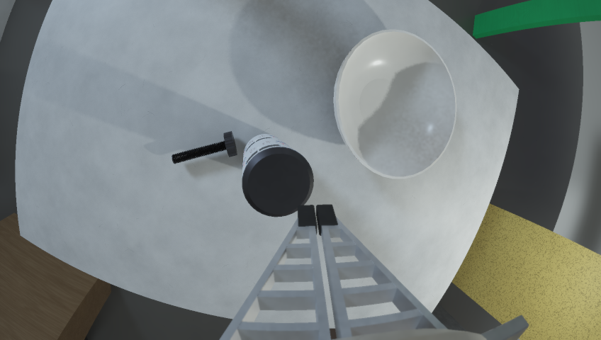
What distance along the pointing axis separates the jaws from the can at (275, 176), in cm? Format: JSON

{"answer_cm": 3.9}

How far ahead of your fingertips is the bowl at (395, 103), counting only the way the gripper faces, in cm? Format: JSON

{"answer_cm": 20.9}

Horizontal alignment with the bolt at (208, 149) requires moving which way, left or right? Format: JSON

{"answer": "left"}

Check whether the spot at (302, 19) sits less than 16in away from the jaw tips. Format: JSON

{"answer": true}

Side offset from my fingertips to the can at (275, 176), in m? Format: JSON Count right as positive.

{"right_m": -0.025}

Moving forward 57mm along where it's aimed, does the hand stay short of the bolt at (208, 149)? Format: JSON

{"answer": true}

